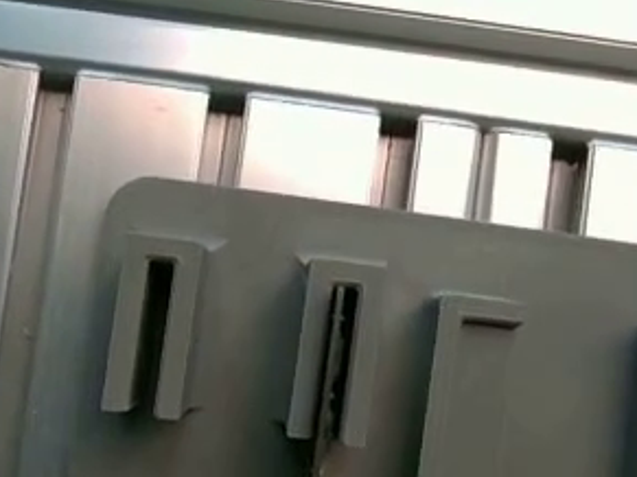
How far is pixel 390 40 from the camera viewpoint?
0.205m

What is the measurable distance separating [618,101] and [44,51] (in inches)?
5.21

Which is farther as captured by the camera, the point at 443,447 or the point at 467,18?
the point at 467,18

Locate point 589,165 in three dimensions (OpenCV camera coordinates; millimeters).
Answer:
(62, -17, 206)

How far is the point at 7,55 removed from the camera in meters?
0.196

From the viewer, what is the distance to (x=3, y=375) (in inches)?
7.50

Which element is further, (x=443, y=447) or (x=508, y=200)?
(x=508, y=200)

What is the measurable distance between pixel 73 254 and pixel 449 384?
87 mm

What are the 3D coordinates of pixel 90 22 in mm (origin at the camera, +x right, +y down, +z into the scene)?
(-52, -49, 198)

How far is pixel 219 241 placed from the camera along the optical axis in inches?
7.49

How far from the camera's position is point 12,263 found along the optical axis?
19.3cm

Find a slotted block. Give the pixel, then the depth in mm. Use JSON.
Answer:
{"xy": [333, 351], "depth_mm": 167}

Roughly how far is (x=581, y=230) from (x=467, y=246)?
1.13 inches

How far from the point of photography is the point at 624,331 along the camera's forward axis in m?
0.196

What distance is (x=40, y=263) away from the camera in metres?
0.193

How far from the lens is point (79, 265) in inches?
7.59
